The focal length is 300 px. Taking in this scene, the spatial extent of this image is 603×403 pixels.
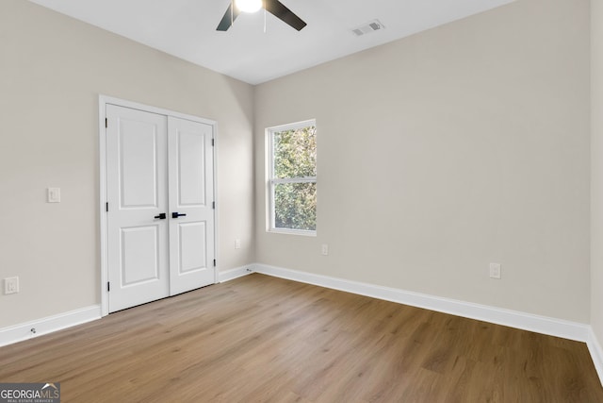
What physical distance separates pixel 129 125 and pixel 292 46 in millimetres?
1977

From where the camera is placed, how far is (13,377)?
1.95 metres

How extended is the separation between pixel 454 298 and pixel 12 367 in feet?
11.9

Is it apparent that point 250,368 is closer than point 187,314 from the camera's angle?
Yes

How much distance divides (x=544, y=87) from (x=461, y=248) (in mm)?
1541

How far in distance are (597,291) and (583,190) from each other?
2.56ft

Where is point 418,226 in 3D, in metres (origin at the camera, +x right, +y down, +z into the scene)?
(1.23, 0.27, 3.11)

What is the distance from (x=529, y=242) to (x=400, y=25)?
7.69 ft

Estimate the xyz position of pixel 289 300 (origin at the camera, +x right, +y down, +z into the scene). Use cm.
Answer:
(-13, 111, 331)

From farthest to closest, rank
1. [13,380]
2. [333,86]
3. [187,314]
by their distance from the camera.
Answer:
[333,86]
[187,314]
[13,380]

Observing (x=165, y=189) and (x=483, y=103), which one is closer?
(x=483, y=103)

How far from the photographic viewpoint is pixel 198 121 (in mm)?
3771

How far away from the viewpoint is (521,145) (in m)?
2.57

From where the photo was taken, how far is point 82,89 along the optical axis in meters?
2.81

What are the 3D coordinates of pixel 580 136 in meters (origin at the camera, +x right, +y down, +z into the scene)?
(2.21, -0.51, 2.34)

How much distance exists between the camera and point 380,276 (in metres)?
3.37

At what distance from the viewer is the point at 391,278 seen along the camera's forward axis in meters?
3.29

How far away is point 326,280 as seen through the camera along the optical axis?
380 centimetres

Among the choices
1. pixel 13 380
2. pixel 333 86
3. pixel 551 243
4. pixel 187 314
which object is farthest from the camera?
pixel 333 86

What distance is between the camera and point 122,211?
309 centimetres

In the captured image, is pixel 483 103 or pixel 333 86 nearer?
pixel 483 103

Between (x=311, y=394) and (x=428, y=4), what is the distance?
3.19 m

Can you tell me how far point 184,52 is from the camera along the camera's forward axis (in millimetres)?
3434
